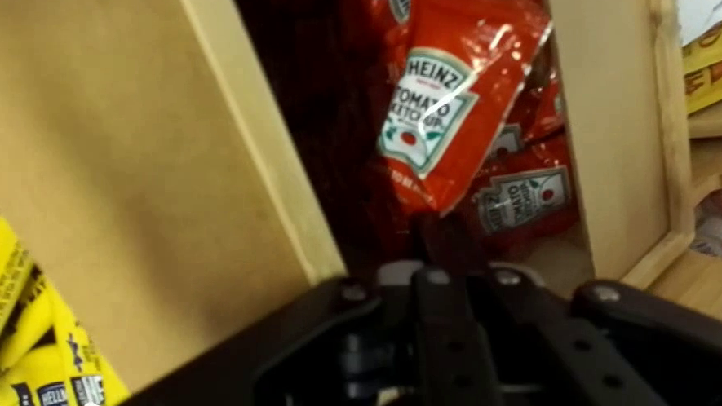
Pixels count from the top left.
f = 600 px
Taking depth into account, the surface at (x=106, y=106) and the orange-red packet near (x=451, y=93) are 8.1 cm apart.
The camera sees the orange-red packet near (x=451, y=93) at a depth of 14.4 cm.
The distance from the camera to the surface at (x=509, y=308) is 11.7 cm.
Seen from the camera, of the surface at (x=618, y=286) and the surface at (x=106, y=106) the further one is the surface at (x=618, y=286).
Of the surface at (x=192, y=95) and the surface at (x=508, y=132), nearest the camera position is the surface at (x=192, y=95).
